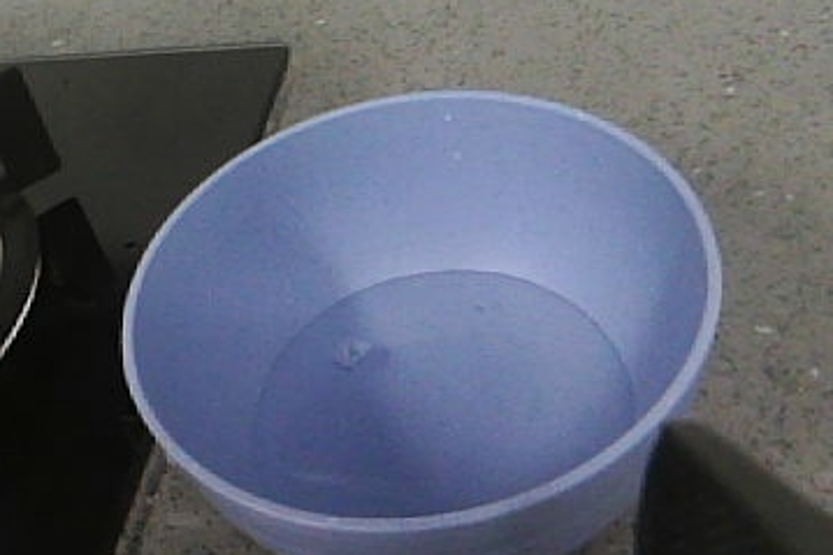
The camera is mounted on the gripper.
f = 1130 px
how far the lighter blue bowl at column 428, row 326 from gripper fingers
a: 76 millimetres
b: 233 millimetres
c: 133 millimetres
b
